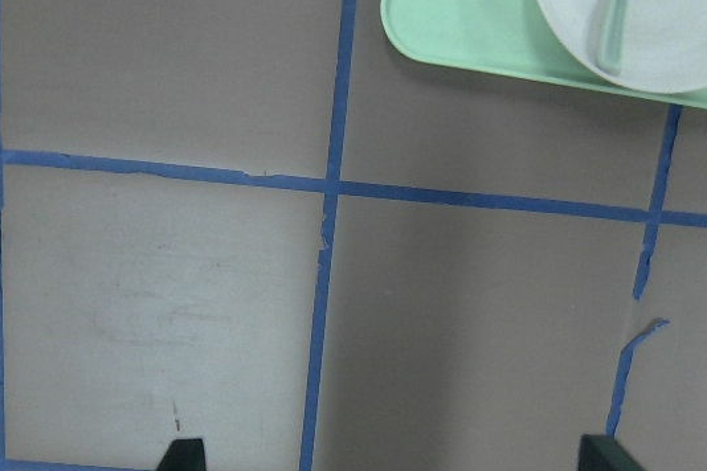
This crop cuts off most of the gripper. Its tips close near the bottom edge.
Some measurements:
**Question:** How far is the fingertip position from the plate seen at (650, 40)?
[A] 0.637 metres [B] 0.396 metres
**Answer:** [B] 0.396 metres

